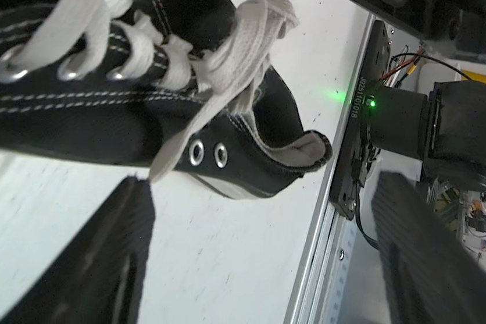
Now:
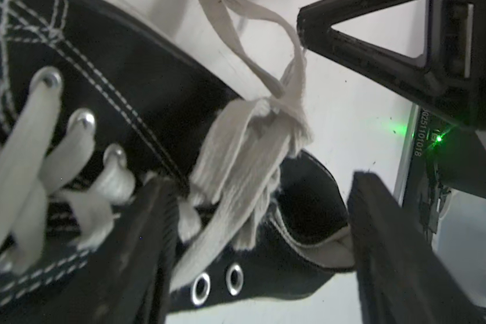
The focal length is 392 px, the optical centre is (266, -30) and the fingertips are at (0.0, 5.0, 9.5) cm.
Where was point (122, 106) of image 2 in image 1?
out of view
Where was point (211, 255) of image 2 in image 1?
[213, 113]
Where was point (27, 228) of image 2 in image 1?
[96, 34]
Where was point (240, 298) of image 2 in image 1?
[224, 174]
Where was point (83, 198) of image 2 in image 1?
[133, 30]
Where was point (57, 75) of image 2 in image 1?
out of view
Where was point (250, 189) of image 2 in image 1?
[250, 63]
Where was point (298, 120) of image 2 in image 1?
[285, 14]
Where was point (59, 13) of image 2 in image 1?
out of view
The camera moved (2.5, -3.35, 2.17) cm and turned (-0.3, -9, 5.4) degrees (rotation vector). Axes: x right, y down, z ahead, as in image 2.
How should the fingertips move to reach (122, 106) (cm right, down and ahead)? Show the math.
Same point in image 1: out of view, so can't triangulate
Depth by eye ≈ 11.7 cm
Right of the camera ≈ -4.3 cm
Down from the camera ≈ 3.8 cm
Offset = (right, down, depth) − fingertips = (-4.3, 3.8, 11.7) − (0.0, 5.0, 9.5) = (-4.3, -1.2, 2.2) cm
Between the fingers? no
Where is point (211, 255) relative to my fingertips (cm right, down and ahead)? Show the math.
Same point in image 1: (213, 113)
Lens distortion: small
With the camera's turn undone = (213, 113) rotated by (0.3, 9, -5.4) degrees = (288, 111)
Disparity in y = 111 − 255 = -144 px
Pixels from centre = 111 − (-30) = 141 px
Depth = (focal length × move down − pixels from centre × move ahead) / disparity = (392 × (-3.35) − 141 × 2.17) / (-144) = (-1313.2 − 305.97) / (-144) = -1619.17 / (-144) = 11.2 cm
Right of the camera ≈ -1.6 cm
Down from the camera ≈ 7.6 cm
Offset = (right, down, depth) − fingertips = (-1.6, 7.6, 11.2) − (0.0, 5.0, 9.5) = (-1.6, 2.6, 1.7) cm
Between the fingers? no
